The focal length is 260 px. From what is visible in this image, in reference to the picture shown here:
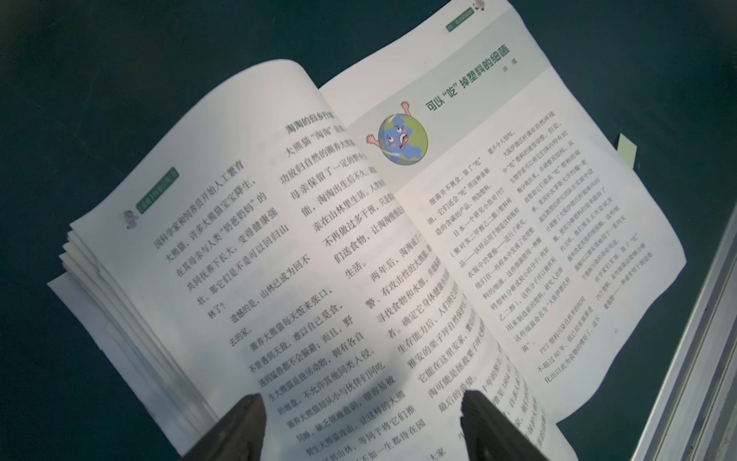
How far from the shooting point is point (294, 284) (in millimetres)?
122

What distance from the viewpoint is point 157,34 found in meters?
0.16

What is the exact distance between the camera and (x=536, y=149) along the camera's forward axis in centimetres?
18.7

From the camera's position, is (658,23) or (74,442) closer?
(74,442)

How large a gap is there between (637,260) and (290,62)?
27.5 cm

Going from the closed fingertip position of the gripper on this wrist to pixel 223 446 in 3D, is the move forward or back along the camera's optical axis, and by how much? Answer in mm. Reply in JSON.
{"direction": "back", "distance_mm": 28}

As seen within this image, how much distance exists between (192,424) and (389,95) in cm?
21.4

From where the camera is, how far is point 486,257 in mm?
172

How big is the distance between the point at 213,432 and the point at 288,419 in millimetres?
66

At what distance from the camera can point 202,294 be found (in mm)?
127

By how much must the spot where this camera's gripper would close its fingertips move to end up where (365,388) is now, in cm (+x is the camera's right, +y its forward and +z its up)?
(0.0, 3.1, -1.8)

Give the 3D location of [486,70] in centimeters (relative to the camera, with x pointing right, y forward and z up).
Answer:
(8.7, 18.5, 11.3)

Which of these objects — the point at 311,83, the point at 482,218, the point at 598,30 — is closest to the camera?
the point at 311,83

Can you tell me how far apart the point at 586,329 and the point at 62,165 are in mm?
342

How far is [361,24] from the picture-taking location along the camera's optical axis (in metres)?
0.17

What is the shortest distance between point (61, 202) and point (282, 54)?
147mm

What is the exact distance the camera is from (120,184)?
139 millimetres

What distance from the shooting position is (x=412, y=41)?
177mm

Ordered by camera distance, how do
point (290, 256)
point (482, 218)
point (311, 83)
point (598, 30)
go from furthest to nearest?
point (598, 30), point (482, 218), point (311, 83), point (290, 256)

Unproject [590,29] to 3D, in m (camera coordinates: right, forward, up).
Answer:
(0.180, 0.206, 0.156)

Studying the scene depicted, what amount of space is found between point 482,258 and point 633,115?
17.5cm

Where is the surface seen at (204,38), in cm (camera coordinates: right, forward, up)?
(-10.0, 16.0, 11.6)

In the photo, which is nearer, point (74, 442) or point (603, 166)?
point (74, 442)

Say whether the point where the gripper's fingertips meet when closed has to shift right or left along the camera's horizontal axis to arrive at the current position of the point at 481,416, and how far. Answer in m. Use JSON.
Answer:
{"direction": "right", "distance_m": 0.034}

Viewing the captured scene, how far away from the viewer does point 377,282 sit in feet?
0.42

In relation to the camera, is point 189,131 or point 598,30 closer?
point 189,131

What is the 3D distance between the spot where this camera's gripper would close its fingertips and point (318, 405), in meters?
0.05
